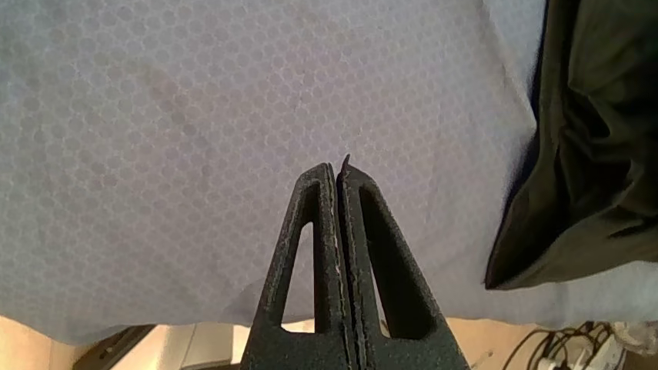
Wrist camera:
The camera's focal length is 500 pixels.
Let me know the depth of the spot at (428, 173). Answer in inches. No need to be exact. 13 in or so.
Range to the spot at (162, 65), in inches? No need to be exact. Somewhere near 9 in.
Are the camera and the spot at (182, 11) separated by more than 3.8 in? Yes.
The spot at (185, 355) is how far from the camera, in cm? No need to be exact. The spot at (185, 355) sits about 59 cm away.
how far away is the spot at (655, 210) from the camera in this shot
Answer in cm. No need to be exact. Roughly 39 cm.
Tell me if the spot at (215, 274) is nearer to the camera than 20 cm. No.
